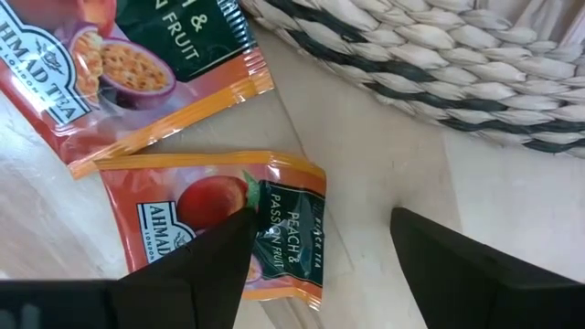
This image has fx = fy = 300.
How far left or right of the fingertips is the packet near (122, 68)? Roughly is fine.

left: 2 inches

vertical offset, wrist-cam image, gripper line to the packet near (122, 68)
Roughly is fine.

up: 2 inches

